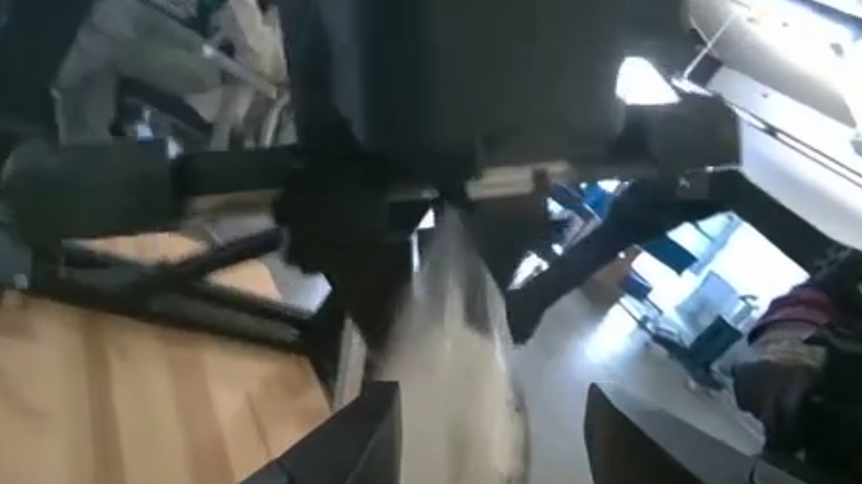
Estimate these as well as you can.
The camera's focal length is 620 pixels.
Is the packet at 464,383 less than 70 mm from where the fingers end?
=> Yes.
